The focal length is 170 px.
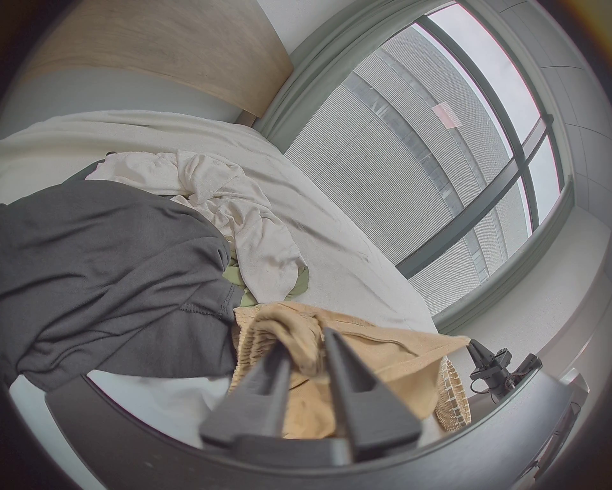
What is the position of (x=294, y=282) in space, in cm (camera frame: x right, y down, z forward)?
(-1.8, 5.8, 25.4)

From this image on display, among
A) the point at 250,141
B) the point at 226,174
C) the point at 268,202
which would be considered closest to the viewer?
the point at 226,174

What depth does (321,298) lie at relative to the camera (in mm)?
305

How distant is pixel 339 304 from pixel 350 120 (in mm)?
1145

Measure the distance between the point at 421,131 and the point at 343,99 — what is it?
0.58 meters

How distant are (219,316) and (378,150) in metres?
1.25

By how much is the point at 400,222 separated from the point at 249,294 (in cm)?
134.8

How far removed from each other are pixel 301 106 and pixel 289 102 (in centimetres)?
7.3

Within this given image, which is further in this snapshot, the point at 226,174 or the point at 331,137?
the point at 331,137

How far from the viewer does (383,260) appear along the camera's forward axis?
39.43 inches

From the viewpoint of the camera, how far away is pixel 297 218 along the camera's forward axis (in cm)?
44.2

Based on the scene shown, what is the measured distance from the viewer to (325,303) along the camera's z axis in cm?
30.4

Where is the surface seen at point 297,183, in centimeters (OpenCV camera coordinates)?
(-3.6, -26.1, 67.6)

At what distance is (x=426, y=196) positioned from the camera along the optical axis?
1.07 meters

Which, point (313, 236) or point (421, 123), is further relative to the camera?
point (421, 123)

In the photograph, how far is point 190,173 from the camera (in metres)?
0.18

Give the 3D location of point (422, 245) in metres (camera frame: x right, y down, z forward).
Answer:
(1.004, -0.002, 1.250)

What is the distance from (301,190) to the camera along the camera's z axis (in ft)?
2.06

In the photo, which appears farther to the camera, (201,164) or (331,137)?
(331,137)

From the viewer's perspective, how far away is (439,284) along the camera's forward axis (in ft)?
4.29

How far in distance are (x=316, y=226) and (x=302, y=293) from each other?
0.26m

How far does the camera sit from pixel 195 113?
497 mm

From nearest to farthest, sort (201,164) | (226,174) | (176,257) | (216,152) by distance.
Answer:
1. (176,257)
2. (201,164)
3. (226,174)
4. (216,152)
